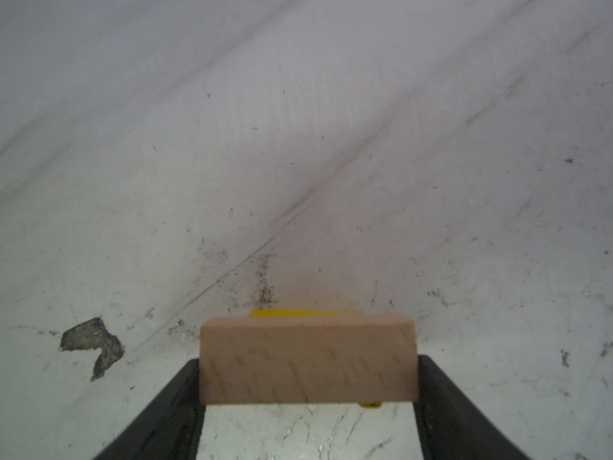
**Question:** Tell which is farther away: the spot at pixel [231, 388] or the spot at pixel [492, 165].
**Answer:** spot at pixel [492, 165]

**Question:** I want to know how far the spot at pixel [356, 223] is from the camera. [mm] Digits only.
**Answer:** 138

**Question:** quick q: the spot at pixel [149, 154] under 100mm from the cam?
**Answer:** no

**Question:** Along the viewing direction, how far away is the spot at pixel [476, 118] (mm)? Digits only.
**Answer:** 144

